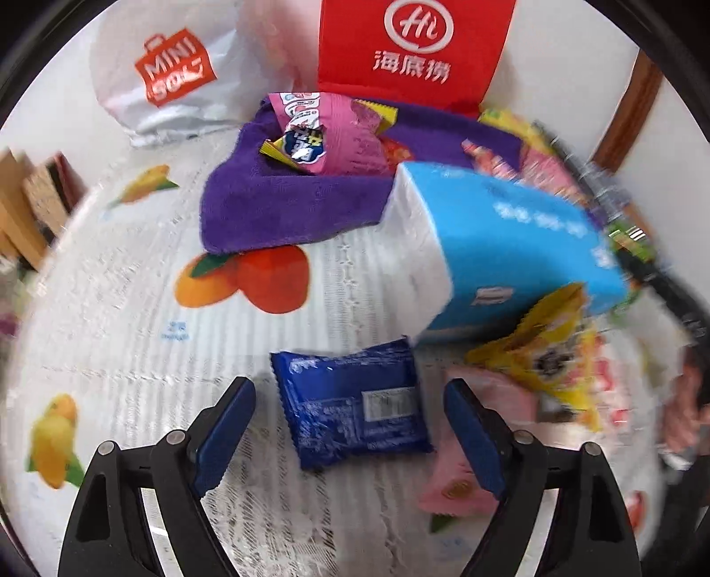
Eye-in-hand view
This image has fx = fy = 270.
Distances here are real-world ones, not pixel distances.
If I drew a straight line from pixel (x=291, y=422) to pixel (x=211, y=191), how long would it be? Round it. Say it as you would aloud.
fourteen centimetres
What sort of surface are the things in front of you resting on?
They are on a table covered with a pale cloth printed with text and fruit.
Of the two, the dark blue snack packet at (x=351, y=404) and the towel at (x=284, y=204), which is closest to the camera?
the dark blue snack packet
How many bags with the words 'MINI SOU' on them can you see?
I can see one bag with those words, a white one at the back.
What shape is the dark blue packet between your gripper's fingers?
Roughly rectangular, with crimped ends
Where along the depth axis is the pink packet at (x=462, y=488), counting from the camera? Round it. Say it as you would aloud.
nine centimetres
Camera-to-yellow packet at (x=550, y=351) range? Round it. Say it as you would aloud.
ten centimetres
